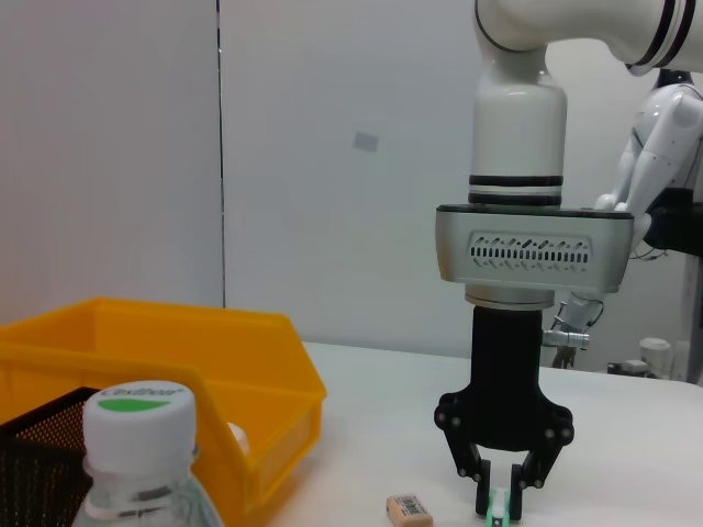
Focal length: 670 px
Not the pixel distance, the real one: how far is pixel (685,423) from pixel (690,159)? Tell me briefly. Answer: approx 139.8 centimetres
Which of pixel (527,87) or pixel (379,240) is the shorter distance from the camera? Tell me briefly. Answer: Pixel (527,87), it seems.
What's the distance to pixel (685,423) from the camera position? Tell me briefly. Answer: It's 64.3 centimetres away.
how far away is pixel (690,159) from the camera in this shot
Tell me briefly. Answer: 182.2 centimetres from the camera.
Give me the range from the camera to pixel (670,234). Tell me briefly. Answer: Estimated at 186.7 centimetres.
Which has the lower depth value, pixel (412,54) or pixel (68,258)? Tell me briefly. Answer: Pixel (68,258) is in front.
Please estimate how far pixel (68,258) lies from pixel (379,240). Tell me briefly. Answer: Around 37.5 centimetres.
